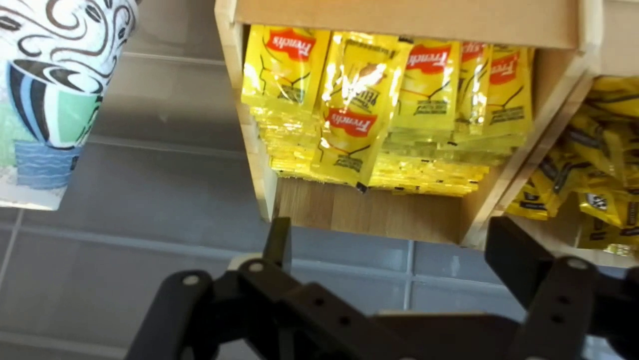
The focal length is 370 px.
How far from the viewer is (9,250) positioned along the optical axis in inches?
14.56

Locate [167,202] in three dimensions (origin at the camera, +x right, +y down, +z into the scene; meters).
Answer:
(-0.158, 0.020, 0.374)

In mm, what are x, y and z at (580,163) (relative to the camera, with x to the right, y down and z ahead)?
(143, -10, 202)

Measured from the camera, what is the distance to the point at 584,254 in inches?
11.82

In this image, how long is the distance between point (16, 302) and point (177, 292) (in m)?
0.375

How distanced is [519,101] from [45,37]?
223mm

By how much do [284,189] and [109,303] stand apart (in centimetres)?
21.5

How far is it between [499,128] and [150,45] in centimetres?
38.7

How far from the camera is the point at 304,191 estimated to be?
0.982 feet

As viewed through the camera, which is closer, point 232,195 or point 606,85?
point 606,85

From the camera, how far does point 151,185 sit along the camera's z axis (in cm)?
37.9

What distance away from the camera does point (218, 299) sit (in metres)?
0.110

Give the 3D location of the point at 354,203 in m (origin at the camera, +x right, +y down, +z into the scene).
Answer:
(0.027, 0.017, 0.296)

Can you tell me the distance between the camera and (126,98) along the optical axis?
0.402 meters

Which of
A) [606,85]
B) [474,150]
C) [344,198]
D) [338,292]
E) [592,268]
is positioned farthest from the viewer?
[338,292]

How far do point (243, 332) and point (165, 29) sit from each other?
0.407 meters

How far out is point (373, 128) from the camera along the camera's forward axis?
18.4 cm

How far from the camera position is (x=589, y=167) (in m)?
0.203

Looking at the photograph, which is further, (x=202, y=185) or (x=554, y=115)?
(x=202, y=185)

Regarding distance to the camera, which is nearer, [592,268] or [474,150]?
[592,268]

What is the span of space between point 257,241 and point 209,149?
110mm

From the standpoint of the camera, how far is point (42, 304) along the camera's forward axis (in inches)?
14.06

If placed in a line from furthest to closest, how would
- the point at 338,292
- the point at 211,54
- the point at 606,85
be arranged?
the point at 211,54 > the point at 338,292 > the point at 606,85
